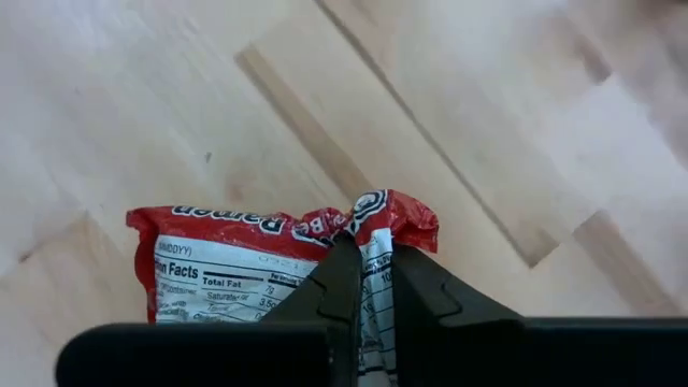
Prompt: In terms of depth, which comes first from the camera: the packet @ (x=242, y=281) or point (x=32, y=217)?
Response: the packet @ (x=242, y=281)

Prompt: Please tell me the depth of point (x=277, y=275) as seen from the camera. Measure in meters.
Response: 0.107 m

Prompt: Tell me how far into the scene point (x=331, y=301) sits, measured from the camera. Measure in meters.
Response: 0.064 m

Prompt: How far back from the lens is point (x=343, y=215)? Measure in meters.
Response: 0.109 m

